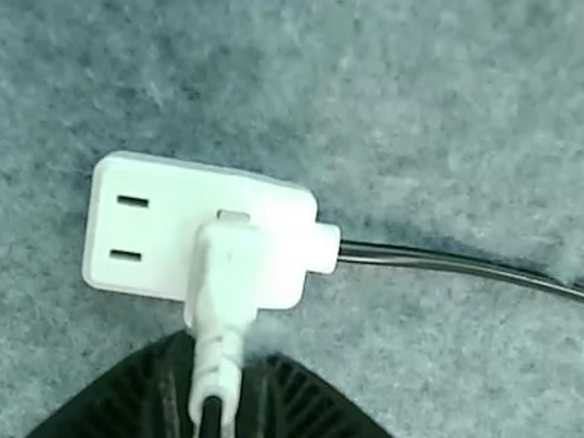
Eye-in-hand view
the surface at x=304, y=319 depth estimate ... 0.133 metres
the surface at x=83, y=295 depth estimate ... 0.129 metres
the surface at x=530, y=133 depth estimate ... 0.119 metres
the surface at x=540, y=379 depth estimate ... 0.142 metres
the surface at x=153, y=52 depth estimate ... 0.109 metres
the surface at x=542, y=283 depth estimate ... 0.131 metres
